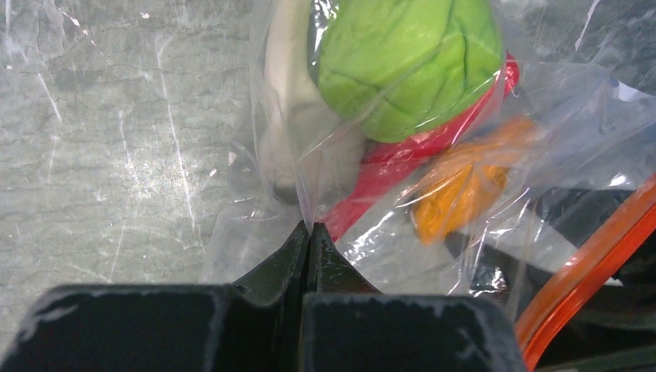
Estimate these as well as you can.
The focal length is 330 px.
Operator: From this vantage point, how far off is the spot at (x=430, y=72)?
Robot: In this image, the depth of the spot at (x=430, y=72) is roughly 12.4 centimeters.
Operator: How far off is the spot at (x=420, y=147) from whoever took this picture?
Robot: From where the picture was taken, the spot at (x=420, y=147) is about 16.2 centimeters away.
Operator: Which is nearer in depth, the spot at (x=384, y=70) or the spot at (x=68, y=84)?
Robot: Of the two, the spot at (x=384, y=70) and the spot at (x=68, y=84), the one nearest the camera is the spot at (x=384, y=70).
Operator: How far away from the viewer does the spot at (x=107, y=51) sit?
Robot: The scene depth at the spot at (x=107, y=51) is 14.1 centimeters.
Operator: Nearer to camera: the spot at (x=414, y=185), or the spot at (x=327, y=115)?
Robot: In this photo, of the spot at (x=414, y=185) and the spot at (x=327, y=115), the one closer to the camera is the spot at (x=327, y=115).
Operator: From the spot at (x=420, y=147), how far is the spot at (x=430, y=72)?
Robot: The real-world distance between the spot at (x=420, y=147) and the spot at (x=430, y=72) is approximately 4.5 centimeters.
